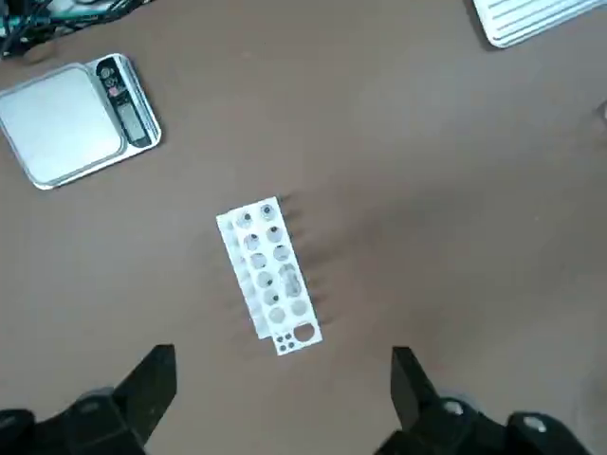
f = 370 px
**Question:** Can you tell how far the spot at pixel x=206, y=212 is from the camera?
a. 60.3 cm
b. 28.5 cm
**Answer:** a

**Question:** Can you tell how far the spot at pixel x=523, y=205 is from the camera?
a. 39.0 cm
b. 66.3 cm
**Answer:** b

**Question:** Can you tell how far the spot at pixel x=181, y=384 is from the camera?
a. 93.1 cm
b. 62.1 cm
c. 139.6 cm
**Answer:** b

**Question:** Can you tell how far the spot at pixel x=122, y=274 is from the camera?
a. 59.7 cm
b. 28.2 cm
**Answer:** a

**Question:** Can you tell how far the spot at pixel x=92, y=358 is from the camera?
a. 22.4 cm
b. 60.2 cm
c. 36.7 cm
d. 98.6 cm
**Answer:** b

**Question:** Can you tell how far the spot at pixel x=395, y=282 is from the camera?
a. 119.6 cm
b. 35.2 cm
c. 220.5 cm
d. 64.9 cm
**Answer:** d

